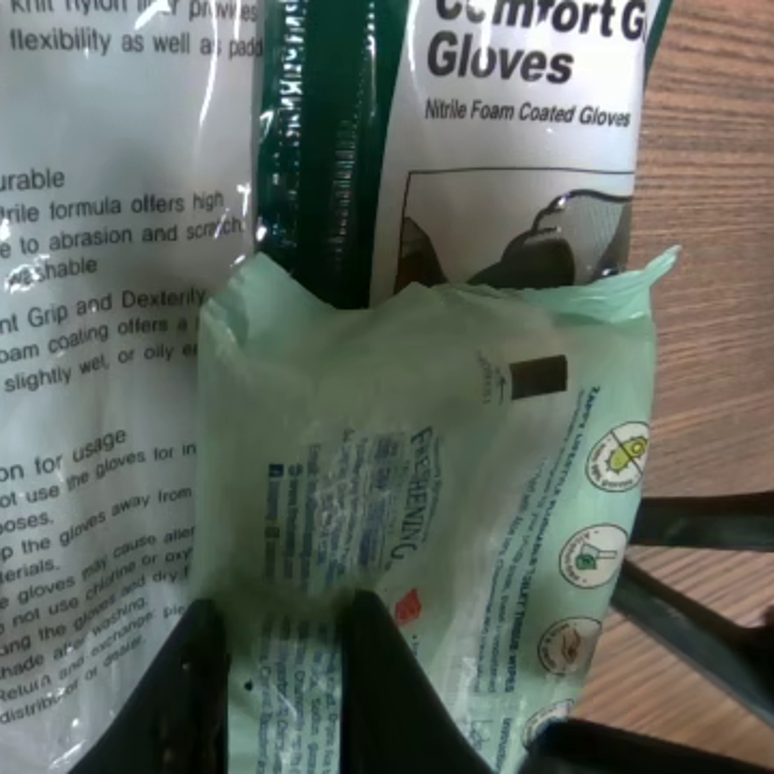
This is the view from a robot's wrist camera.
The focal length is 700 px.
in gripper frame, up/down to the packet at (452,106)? 2.5 in up
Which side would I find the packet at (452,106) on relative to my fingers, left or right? Right
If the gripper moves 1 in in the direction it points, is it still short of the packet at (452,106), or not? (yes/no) Yes
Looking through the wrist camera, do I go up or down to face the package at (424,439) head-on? Up
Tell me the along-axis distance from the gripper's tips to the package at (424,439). 0.3 in
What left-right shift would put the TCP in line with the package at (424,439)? 0.7 in right
